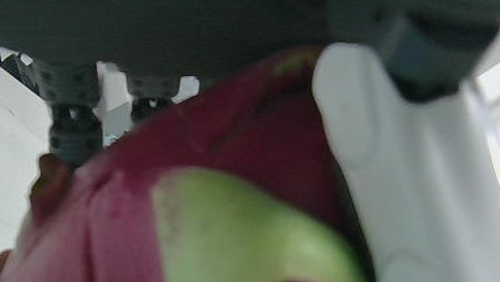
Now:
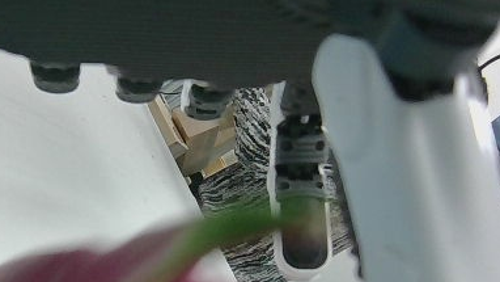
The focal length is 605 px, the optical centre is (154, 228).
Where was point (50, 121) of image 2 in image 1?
hidden
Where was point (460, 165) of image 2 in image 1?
moved
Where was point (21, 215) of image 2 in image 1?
out of view
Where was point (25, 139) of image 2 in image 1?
hidden
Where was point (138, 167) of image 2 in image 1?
hidden
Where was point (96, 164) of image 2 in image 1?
out of view
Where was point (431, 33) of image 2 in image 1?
on the gripper
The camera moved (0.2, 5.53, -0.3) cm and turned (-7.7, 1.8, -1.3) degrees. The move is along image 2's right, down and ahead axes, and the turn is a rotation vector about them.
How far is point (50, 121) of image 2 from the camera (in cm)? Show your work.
In image 1: hidden, so can't triangulate
Estimated depth ≈ 77.6 cm
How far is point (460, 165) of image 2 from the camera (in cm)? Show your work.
In image 1: it moved, so can't triangulate
Estimated depth ≈ 7.1 cm
